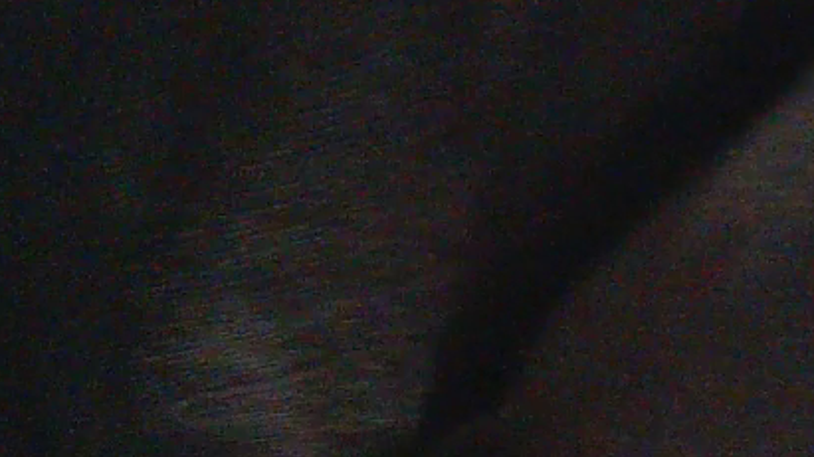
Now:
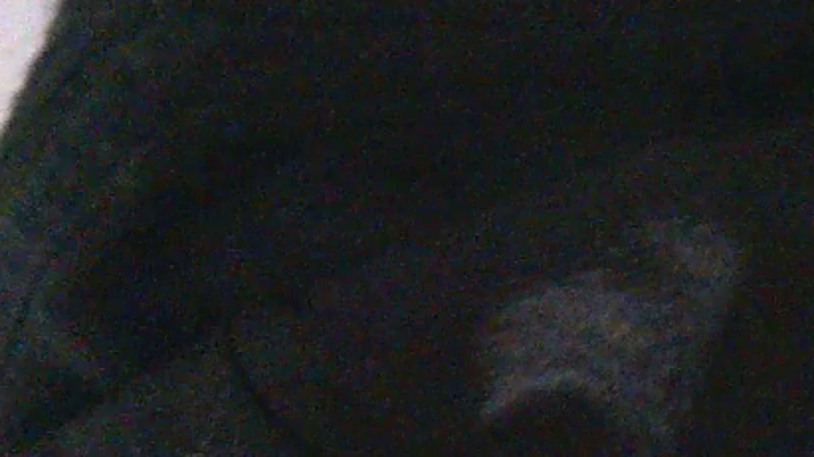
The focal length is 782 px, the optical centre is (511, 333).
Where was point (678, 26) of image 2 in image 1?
out of view
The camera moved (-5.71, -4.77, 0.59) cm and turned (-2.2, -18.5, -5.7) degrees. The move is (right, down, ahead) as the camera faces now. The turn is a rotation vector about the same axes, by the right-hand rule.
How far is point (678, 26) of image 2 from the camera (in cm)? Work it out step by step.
Match in image 1: out of view, so can't triangulate
Depth by eye ≈ 7.4 cm
